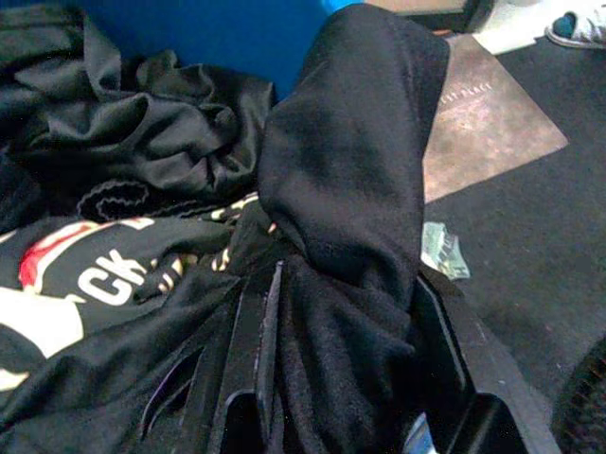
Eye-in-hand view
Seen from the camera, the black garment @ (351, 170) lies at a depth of 0.10 metres.
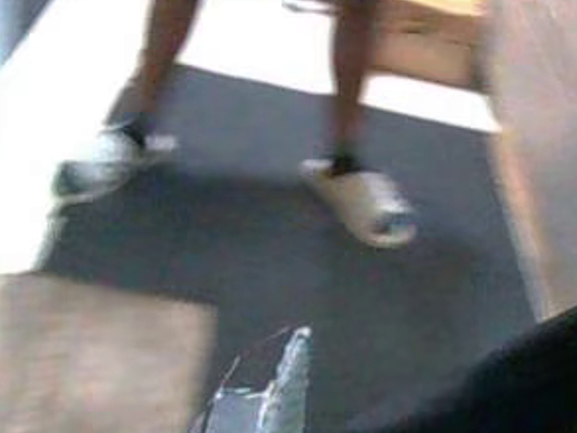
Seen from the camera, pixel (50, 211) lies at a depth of 1.33 metres.
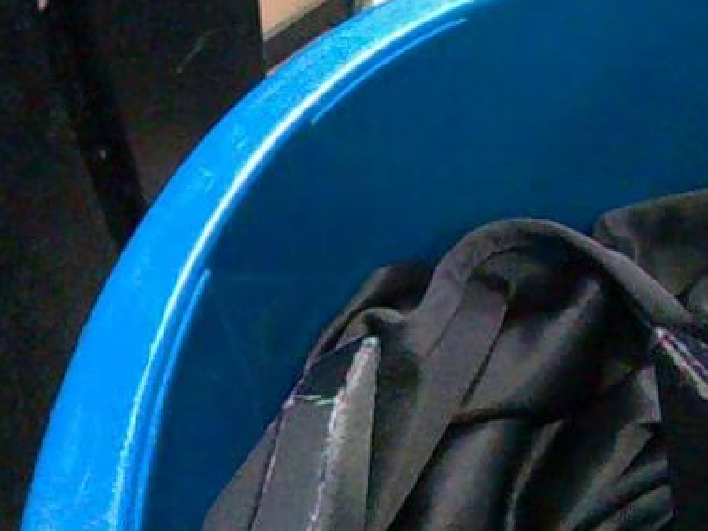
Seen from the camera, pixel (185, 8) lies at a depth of 0.25 metres.
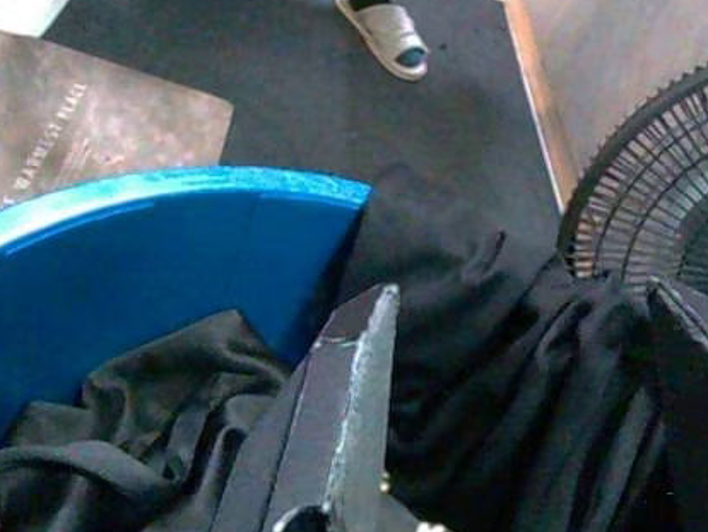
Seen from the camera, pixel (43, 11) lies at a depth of 1.03 metres.
